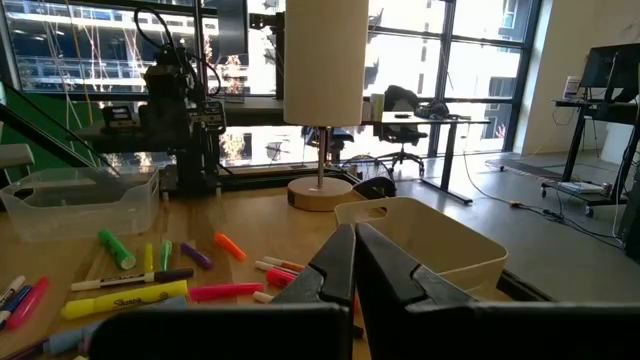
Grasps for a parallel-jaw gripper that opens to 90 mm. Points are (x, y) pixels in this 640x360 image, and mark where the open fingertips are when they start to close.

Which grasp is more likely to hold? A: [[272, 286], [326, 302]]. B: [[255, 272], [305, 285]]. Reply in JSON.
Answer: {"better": "B", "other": "finger_hits_object"}

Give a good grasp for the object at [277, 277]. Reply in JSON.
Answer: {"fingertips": [[258, 277], [296, 285]]}

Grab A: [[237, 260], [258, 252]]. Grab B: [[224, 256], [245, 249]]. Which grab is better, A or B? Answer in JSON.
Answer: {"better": "B", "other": "slips"}

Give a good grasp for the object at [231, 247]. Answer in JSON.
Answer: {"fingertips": [[217, 251], [241, 245]]}

